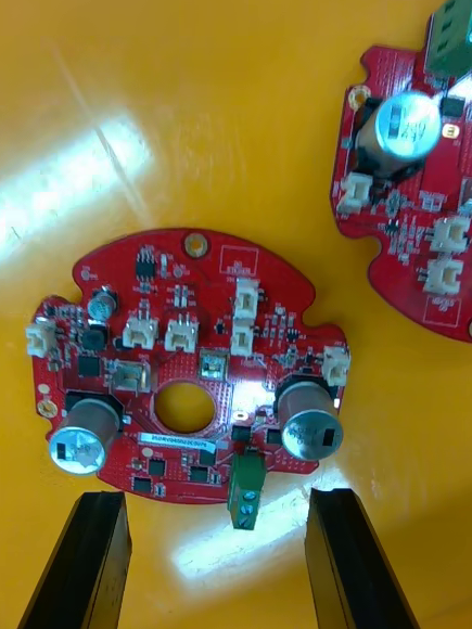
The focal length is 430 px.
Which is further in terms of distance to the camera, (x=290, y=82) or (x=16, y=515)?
(x=16, y=515)

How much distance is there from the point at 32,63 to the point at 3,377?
0.094 meters

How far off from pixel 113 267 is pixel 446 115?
0.097m

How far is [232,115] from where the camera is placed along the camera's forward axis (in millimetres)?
117

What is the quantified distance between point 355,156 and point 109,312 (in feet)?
0.248

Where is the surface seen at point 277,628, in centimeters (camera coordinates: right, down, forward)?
(1.5, 11.2, 15.5)

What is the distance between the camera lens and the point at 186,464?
0.136 meters

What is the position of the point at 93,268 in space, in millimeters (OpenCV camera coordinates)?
(-38, -12, 113)

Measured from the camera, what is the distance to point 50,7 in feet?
0.363

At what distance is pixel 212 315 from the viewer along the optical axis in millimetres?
118

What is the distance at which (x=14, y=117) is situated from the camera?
0.116 m

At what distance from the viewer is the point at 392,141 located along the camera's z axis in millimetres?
95

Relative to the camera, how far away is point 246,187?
0.121 m

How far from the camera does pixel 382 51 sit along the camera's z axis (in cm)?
11.0

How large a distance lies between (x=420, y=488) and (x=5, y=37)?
0.607 feet

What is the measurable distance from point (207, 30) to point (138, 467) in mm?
131

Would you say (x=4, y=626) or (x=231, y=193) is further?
(x=4, y=626)

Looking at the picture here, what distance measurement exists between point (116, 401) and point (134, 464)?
0.91 inches

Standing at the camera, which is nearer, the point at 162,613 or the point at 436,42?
the point at 436,42

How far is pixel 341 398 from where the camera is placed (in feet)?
0.421

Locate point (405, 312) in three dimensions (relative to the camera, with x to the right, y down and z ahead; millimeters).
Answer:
(45, 0, 114)
